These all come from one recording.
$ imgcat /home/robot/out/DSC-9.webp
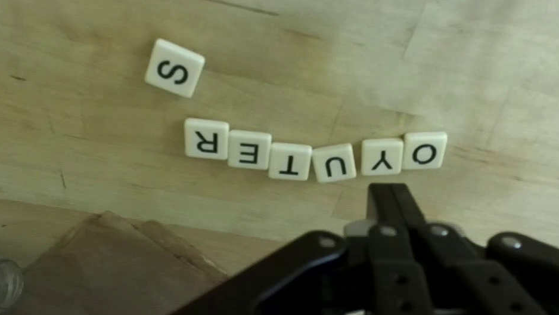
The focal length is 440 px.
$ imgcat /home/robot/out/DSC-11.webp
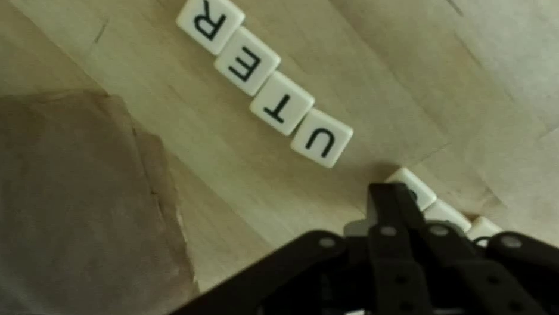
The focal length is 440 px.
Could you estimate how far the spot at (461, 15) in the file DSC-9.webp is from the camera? ~6.3 inches
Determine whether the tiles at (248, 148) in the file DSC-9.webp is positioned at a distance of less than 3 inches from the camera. no
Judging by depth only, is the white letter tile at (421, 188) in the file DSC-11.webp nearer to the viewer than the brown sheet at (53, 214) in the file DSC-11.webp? yes
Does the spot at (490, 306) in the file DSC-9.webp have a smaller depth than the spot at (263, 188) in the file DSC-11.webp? yes
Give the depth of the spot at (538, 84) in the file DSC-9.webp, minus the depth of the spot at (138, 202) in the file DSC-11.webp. -1.2 inches
